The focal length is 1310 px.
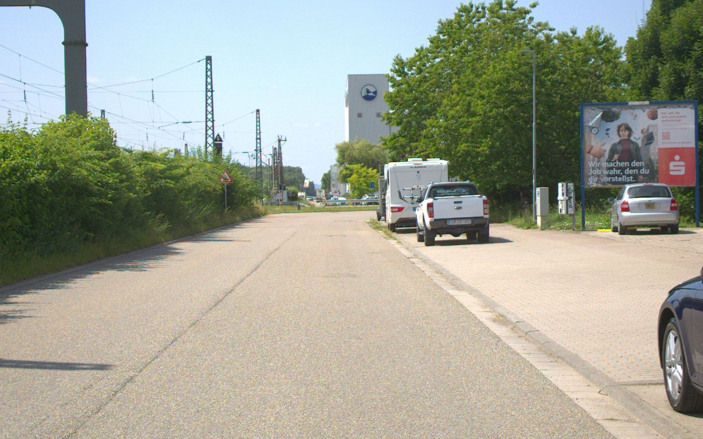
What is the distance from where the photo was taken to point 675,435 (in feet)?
26.8

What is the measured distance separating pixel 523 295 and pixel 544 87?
37485 mm

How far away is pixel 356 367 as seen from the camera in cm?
1147

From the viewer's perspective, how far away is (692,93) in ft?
151

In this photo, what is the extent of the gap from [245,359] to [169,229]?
2710 centimetres

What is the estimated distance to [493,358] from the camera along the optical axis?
1217cm

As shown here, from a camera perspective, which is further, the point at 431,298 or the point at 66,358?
the point at 431,298

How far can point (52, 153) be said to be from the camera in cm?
2615

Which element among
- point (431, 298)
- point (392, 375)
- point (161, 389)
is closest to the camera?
point (161, 389)

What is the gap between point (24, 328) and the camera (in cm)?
1456

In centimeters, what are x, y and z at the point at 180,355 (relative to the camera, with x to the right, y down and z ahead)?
(-160, 126, 1225)

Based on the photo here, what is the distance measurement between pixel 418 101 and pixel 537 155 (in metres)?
7.02

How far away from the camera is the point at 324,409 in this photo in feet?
30.2

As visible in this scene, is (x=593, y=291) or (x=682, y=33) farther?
(x=682, y=33)

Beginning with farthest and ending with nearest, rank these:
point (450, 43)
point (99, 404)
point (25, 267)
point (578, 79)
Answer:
1. point (450, 43)
2. point (578, 79)
3. point (25, 267)
4. point (99, 404)

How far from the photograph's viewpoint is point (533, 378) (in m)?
10.9

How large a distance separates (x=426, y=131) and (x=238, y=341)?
158 feet

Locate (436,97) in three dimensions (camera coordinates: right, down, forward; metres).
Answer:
(3.97, -5.63, 60.99)

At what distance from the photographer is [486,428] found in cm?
861

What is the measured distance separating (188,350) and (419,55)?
50578 millimetres

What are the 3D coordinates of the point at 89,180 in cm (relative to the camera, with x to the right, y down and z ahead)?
(-543, -80, 2722)

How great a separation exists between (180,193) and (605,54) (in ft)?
77.2

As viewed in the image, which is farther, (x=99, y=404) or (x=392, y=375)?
(x=392, y=375)
